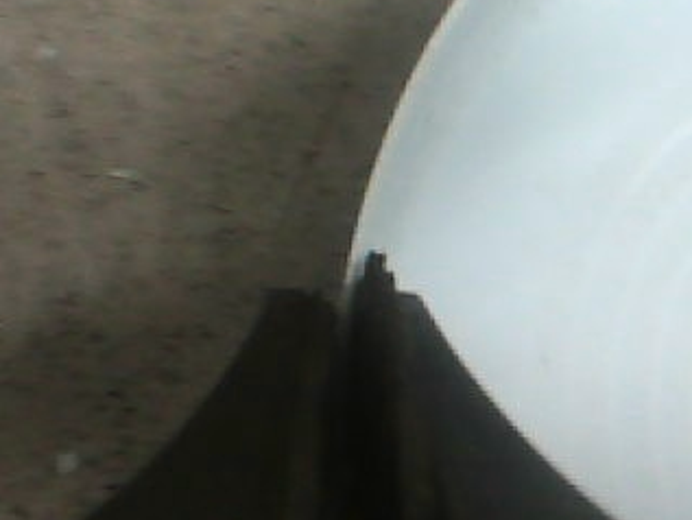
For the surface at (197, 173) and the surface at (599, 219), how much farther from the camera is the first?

The offset in depth of the surface at (197, 173) relative to the surface at (599, 219) is 6.6 cm.

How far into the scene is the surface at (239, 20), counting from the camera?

The surface at (239, 20) appears at a camera distance of 25.4 cm.

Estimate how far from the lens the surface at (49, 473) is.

Relative to the camera, the surface at (49, 473) sits at a depth of 22.4 cm.

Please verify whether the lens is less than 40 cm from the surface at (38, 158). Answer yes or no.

Yes

